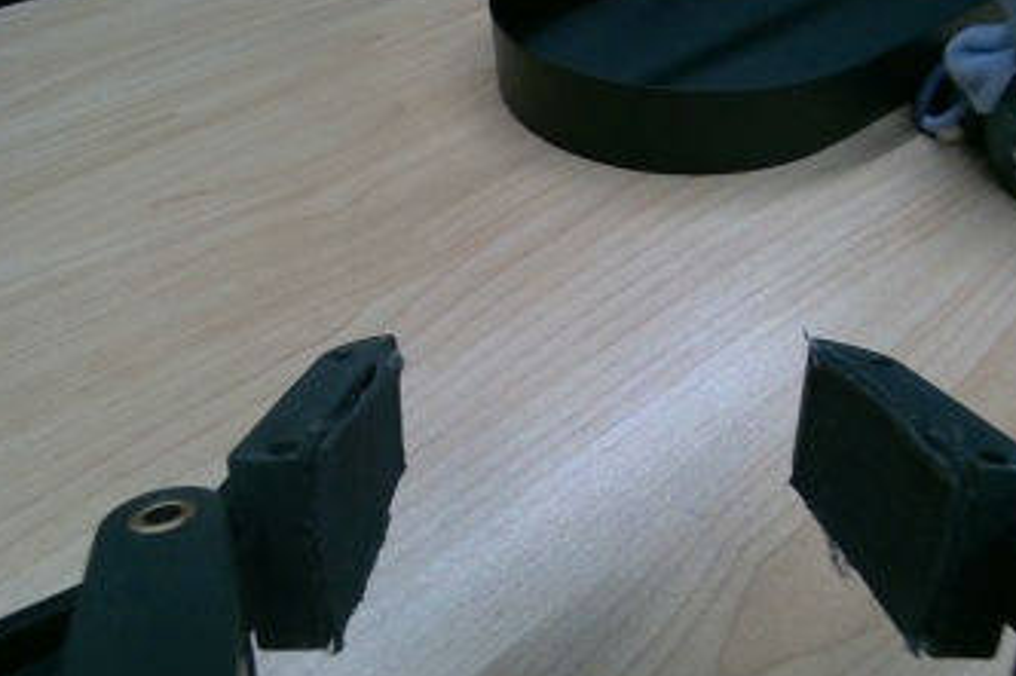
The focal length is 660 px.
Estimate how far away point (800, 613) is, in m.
0.13
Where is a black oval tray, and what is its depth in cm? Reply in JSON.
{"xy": [754, 47], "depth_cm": 27.0}
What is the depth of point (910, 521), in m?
0.07
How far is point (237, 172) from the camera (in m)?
0.24
